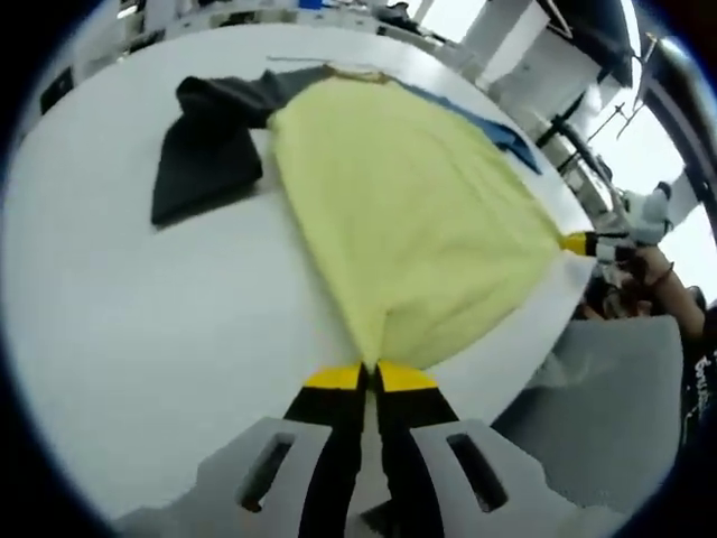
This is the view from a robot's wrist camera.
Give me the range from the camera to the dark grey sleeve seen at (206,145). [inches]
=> 5.8 in
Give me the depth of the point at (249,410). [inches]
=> 3.6 in
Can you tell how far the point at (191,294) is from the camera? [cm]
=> 10.7 cm
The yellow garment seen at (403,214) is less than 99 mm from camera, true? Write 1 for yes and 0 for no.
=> 0
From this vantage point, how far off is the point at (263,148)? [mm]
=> 171 mm
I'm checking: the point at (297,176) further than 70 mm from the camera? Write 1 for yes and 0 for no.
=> 1
